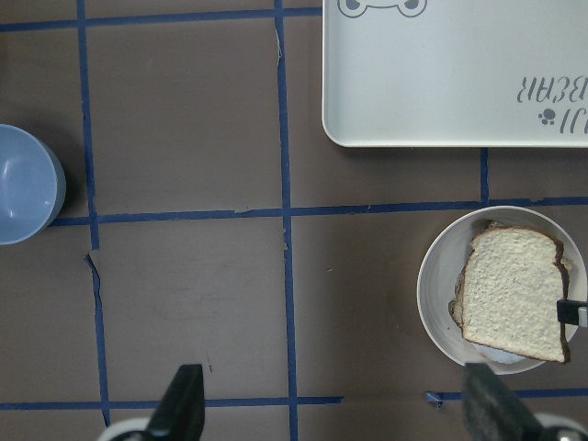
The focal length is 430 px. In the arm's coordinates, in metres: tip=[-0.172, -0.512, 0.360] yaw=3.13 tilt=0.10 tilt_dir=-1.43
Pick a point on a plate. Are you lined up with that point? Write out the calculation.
Plate: pixel (436, 277)
Going straight down, the gripper lands at: (313, 264)
Error right in the picture ≈ 0.148 m
Error up in the picture ≈ -0.017 m
Picture right, in the arm's axes = (cos(yaw), sin(yaw)) = (cos(3.13), sin(3.13)) = (-1.000, 0.012)
Picture up, in the arm's axes = (-sin(yaw), cos(yaw)) = (-0.012, -1.000)
Move = error right × picture right + error up × picture up = 0.148 × (-1.000, 0.012) + (-0.017) × (-0.012, -1.000) = (-0.148, 0.019) m
New position = tip + move = (-0.172, -0.512) + (-0.148, 0.019) = (-0.320, -0.493) m
Distance to move = √((-0.148)² + 0.019²) = 0.149 m
Lined up (within 0.02 m)? 0.149 ≥ 0.02, so no
